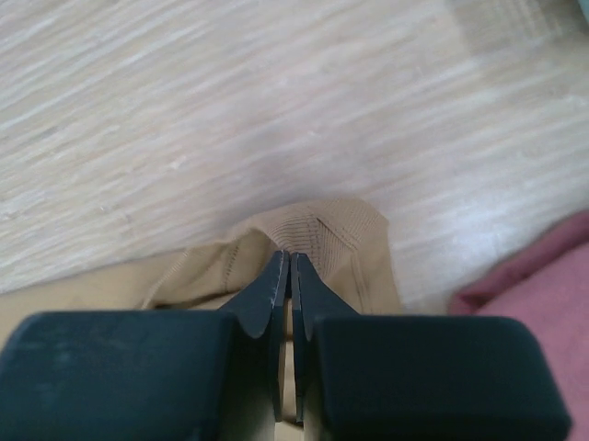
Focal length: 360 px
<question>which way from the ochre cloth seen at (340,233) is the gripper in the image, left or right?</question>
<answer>left</answer>
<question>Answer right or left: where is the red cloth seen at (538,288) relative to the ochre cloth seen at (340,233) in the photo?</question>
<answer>right</answer>
